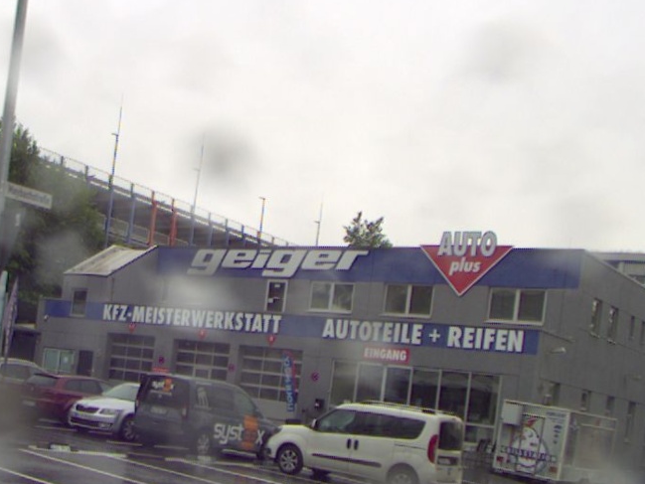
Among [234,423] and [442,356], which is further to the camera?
[442,356]

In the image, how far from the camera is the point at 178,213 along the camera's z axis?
7801 cm

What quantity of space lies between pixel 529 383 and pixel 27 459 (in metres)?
27.9

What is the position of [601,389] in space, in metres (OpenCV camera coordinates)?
(12.14, 6.45, 46.74)

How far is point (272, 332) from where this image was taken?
151 ft

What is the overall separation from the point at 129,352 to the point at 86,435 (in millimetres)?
30115

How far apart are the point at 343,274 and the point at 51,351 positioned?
1689 centimetres

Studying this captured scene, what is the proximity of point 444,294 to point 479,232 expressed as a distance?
9.91 ft

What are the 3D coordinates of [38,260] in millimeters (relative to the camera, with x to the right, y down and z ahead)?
(-16405, 878, 55563)

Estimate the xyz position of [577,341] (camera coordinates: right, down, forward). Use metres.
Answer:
(10.33, 4.08, 43.64)

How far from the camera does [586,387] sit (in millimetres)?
44970

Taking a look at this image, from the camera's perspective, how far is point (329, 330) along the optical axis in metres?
44.4

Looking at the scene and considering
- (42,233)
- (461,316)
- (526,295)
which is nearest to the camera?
(461,316)

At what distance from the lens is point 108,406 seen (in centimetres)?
2362

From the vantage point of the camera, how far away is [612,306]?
155 ft

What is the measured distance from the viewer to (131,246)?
219 ft

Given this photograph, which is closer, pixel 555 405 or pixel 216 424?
pixel 216 424

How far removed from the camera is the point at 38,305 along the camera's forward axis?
183ft

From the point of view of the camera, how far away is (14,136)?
9926 mm

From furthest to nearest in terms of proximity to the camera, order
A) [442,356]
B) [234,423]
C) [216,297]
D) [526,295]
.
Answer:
[216,297]
[526,295]
[442,356]
[234,423]

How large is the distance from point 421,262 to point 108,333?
16.5 m

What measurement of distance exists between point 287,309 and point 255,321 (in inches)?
162

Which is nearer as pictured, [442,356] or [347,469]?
[347,469]
